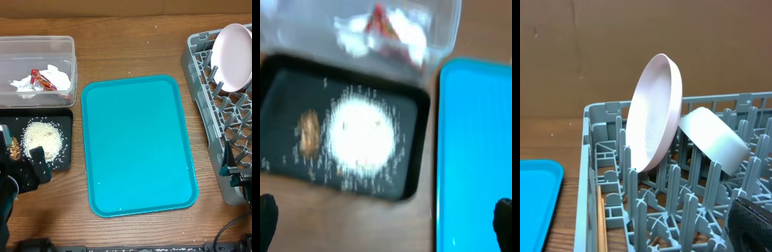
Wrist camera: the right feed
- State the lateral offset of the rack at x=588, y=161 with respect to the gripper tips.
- Estimate: 3.8 centimetres to the left.
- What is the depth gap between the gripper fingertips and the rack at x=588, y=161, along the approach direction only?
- Approximately 15.8 centimetres.
